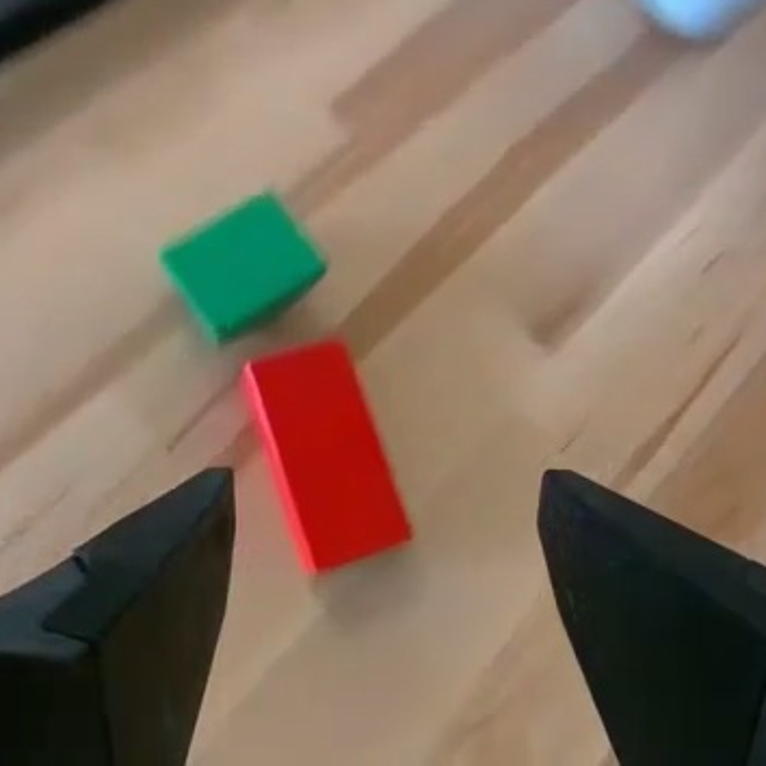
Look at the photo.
If the image were flipped top to bottom before planning, on which side, left or right, would the green cube seen at column 241, row 265 appear? left
Sweeping a ruler's edge top-to-bottom across the picture, which object does it meet first, the red bar or the green cube seen at column 241, row 265? the green cube
Counting pixel rows from the top of the image, which of the green cube seen at column 241, row 265 or the red bar has the lower row index? the green cube
